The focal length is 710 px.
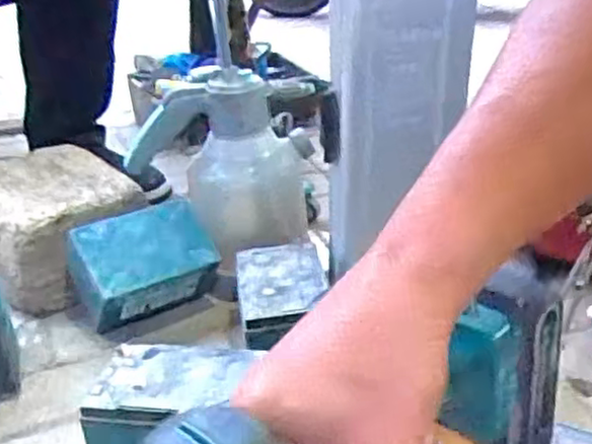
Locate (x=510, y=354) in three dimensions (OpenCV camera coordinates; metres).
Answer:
(0.095, 0.058, 0.305)

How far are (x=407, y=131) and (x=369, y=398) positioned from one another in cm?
52.6

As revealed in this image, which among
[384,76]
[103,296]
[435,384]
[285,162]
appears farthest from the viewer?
[285,162]

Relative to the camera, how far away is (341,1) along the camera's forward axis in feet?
2.229

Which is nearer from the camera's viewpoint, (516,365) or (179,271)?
(516,365)

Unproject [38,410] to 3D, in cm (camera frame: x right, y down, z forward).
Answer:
(-27.1, 19.9, 75.6)

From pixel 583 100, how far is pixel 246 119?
2.044 feet

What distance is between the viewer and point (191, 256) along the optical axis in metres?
0.850

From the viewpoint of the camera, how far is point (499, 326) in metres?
0.303

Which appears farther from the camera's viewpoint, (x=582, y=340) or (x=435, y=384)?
(x=582, y=340)

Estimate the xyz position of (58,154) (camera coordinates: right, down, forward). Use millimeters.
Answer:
(-332, -92, 1034)

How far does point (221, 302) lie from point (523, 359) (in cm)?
65.6

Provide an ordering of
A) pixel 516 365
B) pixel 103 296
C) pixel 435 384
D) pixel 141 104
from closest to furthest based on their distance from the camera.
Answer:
pixel 435 384 < pixel 516 365 < pixel 103 296 < pixel 141 104

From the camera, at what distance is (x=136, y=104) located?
155.5 cm

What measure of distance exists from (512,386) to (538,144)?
0.113 m

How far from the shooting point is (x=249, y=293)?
0.766m

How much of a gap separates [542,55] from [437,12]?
0.439 m

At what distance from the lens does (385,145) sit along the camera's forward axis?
29.53 inches

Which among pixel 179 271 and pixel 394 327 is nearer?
pixel 394 327

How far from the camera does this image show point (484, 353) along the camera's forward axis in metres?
0.303

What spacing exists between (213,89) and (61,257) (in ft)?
0.901

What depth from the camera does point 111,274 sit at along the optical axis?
0.803 meters

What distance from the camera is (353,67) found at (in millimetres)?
718
